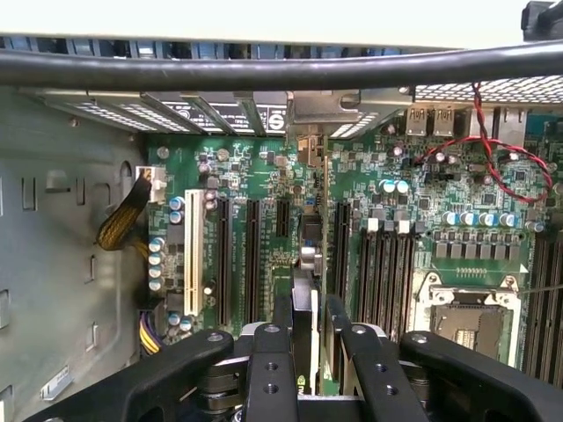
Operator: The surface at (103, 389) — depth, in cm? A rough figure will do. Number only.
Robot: 8
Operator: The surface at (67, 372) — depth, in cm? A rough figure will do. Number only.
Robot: 17
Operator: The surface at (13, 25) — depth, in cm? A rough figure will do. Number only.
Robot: 9
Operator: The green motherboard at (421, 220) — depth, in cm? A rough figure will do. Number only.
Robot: 24
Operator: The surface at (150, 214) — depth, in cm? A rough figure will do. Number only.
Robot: 24
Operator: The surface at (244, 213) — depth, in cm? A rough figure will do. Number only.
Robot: 24
